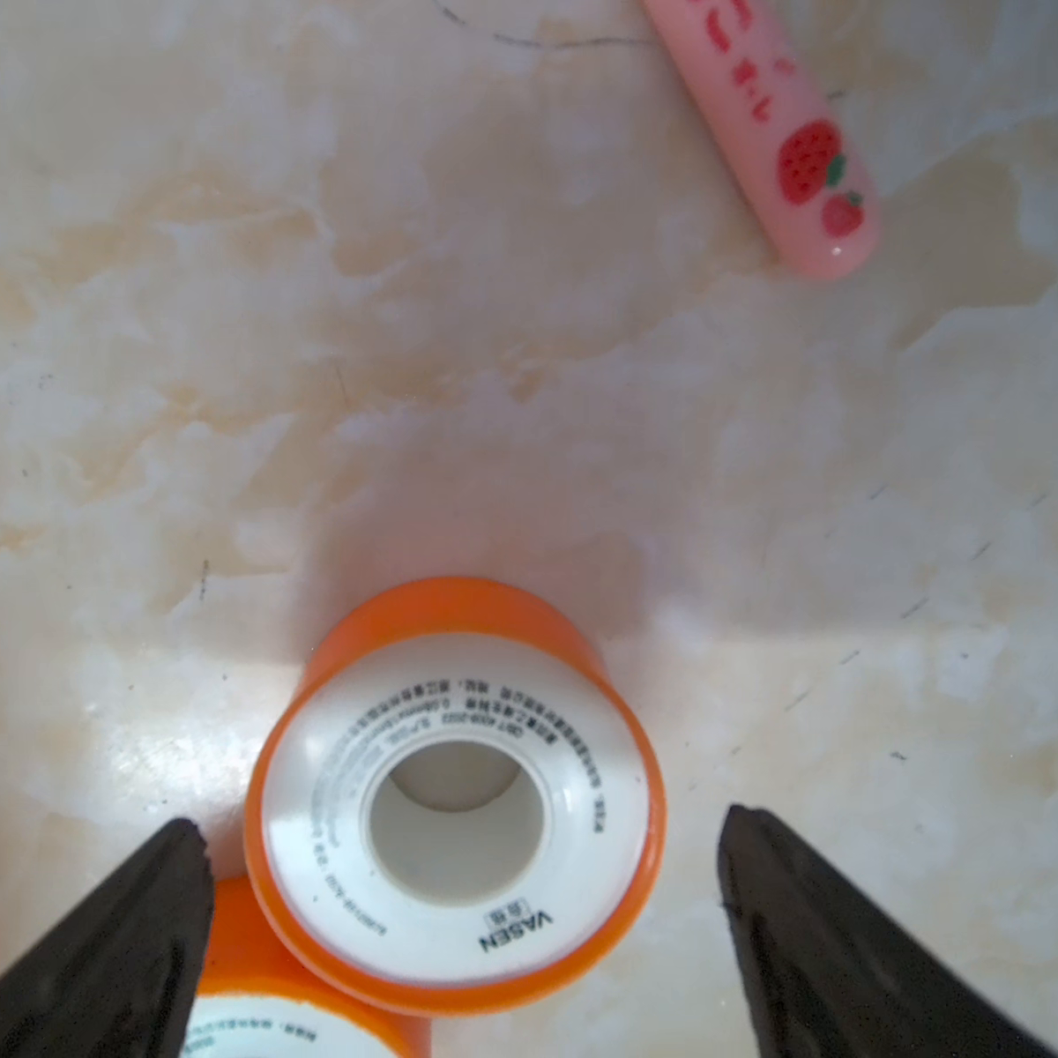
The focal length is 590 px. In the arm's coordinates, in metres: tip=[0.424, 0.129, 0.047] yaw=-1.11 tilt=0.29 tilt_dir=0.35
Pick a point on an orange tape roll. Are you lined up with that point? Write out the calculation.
Orange tape roll: at (537, 824)
Where the gripper would land: (467, 736)
Offset right in the image: about 0.012 m
Offset up in the image: about -0.005 m
Image right, in the arm's axes = (cos(yaw), sin(yaw)) = (cos(-1.11), sin(-1.11)) = (0.445, -0.896)
Image up, in the arm's axes = (-sin(yaw), cos(yaw)) = (0.896, 0.445)
Move = offset right * image right + offset up * image up = 0.012 * (0.445, -0.896) + (-0.005) * (0.896, 0.445) = (0.001, -0.013) m
Goal = tip + move = (0.424, 0.129) + (0.001, -0.013) = (0.425, 0.116) m
Length of the move = sqrt(0.001^2 + (-0.013)^2) = 0.013 m
Lined up (within 0.02 m)? 0.013 < 0.02, so yes
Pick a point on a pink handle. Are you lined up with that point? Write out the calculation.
Pink handle: at (808, 185)
Where the gripper would land: (467, 736)
Offset right in the image: about 0.053 m
Offset up in the image: about 0.098 m
Image right, in the arm's axes = (cos(yaw), sin(yaw)) = (cos(-1.11), sin(-1.11)) = (0.445, -0.896)
Image up, in the arm's axes = (-sin(yaw), cos(yaw)) = (0.896, 0.445)
Move = offset right * image right + offset up * image up = 0.053 * (0.445, -0.896) + 0.098 * (0.896, 0.445) = (0.111, -0.004) m
Goal = tip + move = (0.424, 0.129) + (0.111, -0.004) = (0.535, 0.125) m
Length of the move = sqrt(0.111^2 + (-0.004)^2) = 0.111 m
Lined up (within 0.02 m)? 0.111 >= 0.02, so no
